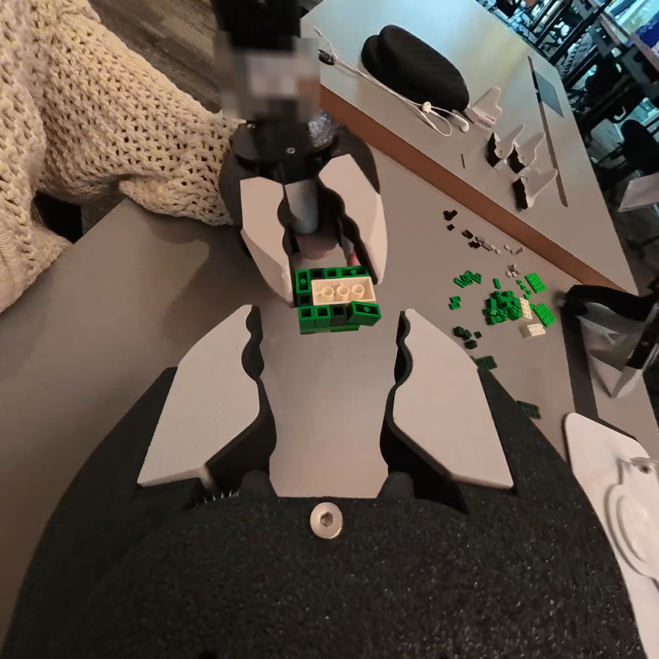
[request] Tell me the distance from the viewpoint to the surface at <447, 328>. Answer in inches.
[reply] approx. 13.2 inches
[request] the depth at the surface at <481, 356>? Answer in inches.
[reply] approx. 13.3 inches
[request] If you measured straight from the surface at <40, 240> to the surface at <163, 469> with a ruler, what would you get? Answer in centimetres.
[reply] approx. 21.9 centimetres
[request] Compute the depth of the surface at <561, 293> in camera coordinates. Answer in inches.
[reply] approx. 18.7 inches
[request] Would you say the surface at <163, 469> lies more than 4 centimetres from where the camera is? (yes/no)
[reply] yes
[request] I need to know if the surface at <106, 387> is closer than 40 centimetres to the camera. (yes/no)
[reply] yes
